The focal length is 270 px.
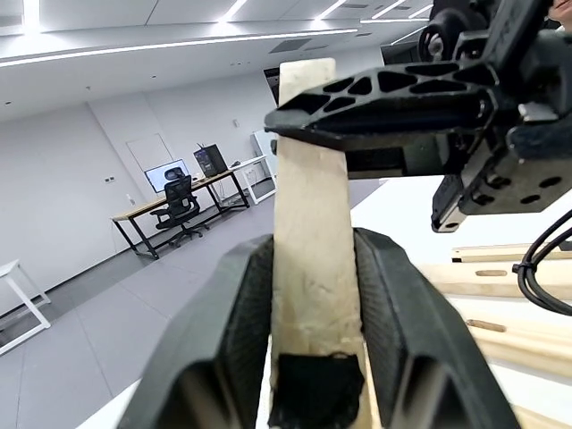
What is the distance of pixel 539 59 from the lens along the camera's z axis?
0.298ft

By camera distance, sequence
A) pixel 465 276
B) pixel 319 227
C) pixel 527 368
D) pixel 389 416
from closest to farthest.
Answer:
pixel 389 416
pixel 319 227
pixel 527 368
pixel 465 276

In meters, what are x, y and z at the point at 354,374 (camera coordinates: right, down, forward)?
(0.015, 0.039, 0.072)

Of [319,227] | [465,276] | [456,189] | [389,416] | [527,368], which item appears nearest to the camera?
[389,416]

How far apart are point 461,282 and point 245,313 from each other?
336 mm

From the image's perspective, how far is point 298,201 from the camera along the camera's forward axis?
0.302 ft

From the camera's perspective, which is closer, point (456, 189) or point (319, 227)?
point (319, 227)

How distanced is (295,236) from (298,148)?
35 mm

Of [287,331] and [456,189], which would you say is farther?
[456,189]

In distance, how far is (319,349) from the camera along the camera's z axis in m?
0.074

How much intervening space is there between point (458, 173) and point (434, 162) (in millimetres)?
12

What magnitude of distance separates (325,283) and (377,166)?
73 mm

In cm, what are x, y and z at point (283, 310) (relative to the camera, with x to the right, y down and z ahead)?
(-0.4, 2.4, 7.9)

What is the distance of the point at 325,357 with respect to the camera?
7.4cm

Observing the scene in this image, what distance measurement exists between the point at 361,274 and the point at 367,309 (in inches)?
0.43

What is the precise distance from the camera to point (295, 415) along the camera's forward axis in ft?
0.228

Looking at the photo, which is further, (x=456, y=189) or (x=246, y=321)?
(x=456, y=189)

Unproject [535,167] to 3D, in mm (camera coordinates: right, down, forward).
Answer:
(84, -21, 95)

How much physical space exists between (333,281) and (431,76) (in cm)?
8.6

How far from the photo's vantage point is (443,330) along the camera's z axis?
0.054 metres

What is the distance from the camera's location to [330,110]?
101 mm

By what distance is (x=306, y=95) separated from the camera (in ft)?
0.342

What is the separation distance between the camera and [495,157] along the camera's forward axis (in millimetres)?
100
